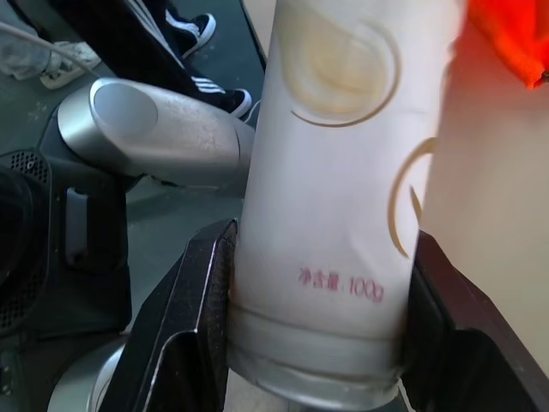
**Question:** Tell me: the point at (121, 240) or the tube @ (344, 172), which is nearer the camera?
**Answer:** tube @ (344, 172)

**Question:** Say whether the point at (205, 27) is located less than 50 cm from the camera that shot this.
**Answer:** no

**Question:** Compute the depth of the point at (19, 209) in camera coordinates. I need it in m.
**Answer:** 0.186

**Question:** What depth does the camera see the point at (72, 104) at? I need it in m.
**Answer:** 0.269

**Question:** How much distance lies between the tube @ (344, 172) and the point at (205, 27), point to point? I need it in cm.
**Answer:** 135.6

